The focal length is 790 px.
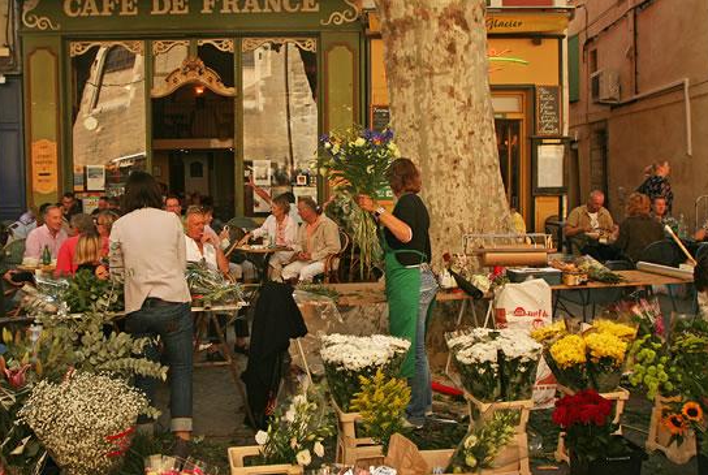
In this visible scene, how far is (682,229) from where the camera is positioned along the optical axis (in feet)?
42.6

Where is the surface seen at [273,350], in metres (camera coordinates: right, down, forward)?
(-0.56, 0.79, 5.54)

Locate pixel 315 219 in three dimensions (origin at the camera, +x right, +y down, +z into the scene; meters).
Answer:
(-0.47, -0.22, 9.52)

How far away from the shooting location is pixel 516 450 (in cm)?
502

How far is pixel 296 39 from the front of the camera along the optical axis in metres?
13.0

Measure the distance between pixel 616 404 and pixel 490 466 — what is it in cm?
133

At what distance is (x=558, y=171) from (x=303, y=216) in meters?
5.82

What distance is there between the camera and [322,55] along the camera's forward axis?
508 inches

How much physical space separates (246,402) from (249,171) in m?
7.77

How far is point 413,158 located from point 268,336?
274cm

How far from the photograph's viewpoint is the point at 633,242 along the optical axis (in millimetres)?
9729

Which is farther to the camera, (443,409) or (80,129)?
(80,129)

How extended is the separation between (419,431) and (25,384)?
2.85 m

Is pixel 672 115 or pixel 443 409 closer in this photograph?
pixel 443 409

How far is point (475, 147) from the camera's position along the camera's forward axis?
7.59 metres

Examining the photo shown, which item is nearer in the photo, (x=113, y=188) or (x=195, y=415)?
(x=195, y=415)

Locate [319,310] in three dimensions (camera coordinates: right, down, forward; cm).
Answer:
(-28, 59, 645)

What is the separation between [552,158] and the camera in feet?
44.2

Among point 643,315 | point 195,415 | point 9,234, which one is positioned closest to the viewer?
point 643,315

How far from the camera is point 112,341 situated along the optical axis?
14.5 ft

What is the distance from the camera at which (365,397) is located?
4.45 m

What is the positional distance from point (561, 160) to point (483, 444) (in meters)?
10.2

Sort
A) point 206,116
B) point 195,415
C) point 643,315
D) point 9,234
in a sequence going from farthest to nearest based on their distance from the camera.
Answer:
point 206,116
point 9,234
point 195,415
point 643,315
